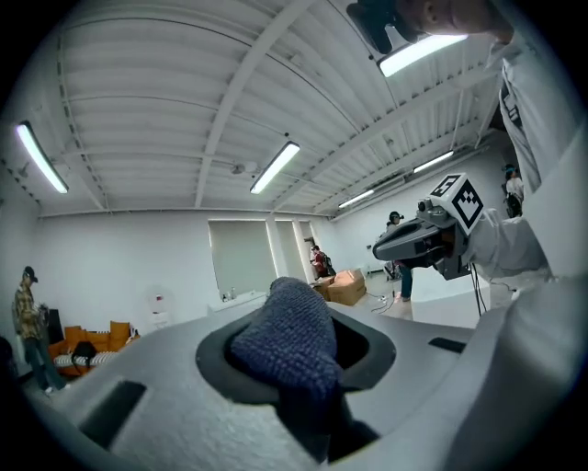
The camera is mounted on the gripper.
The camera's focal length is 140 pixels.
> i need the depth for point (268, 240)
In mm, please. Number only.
3636
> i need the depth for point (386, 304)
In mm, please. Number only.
2086
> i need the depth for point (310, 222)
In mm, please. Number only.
4810
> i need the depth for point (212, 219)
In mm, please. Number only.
2772
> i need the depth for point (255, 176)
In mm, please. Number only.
2353
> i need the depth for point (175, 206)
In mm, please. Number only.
2149
